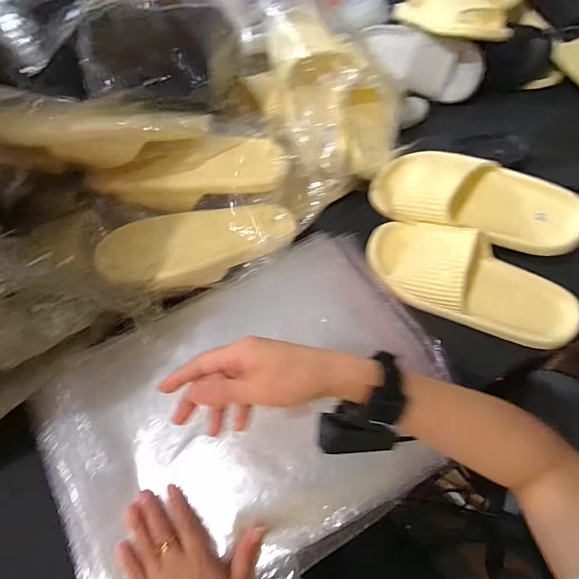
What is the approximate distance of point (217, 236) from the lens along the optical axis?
479mm

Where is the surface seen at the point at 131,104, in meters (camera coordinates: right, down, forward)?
(-0.180, -0.209, 0.444)

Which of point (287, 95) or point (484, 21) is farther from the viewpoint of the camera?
point (484, 21)

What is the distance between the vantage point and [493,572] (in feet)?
1.96

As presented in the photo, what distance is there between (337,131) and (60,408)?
0.51m

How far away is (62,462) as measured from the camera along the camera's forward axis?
0.39 meters

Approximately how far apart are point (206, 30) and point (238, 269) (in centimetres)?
28.3

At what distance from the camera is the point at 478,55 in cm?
68.0

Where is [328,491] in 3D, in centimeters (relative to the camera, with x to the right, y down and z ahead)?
(4.0, 21.0, 37.5)

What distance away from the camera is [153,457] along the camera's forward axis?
399mm

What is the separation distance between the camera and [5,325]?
301mm

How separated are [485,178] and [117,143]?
452mm

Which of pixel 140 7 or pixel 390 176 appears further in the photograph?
pixel 390 176

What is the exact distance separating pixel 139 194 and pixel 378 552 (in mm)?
606

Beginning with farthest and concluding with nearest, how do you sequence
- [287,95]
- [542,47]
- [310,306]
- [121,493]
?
1. [542,47]
2. [287,95]
3. [310,306]
4. [121,493]

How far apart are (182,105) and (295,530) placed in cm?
50.3

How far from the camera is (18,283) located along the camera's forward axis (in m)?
0.29

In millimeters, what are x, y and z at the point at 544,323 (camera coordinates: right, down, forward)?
(309, 43, 451)

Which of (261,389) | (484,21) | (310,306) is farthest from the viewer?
(484,21)

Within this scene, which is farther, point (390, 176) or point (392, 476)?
point (390, 176)

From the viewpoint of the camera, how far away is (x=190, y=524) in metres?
0.36

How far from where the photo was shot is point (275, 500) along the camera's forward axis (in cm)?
36.8

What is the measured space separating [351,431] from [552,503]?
6.06 inches
